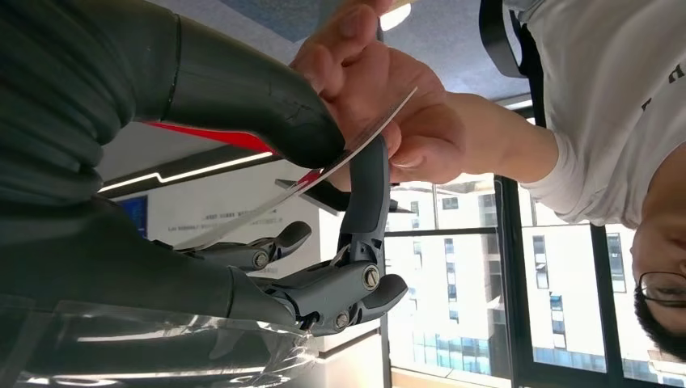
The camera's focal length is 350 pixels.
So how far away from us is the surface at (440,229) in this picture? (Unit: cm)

381.4

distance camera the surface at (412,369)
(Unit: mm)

3868

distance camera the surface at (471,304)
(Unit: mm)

3567

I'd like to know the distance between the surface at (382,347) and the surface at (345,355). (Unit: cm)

68.7

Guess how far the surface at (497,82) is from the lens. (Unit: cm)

277.1

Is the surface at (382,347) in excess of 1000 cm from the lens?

no

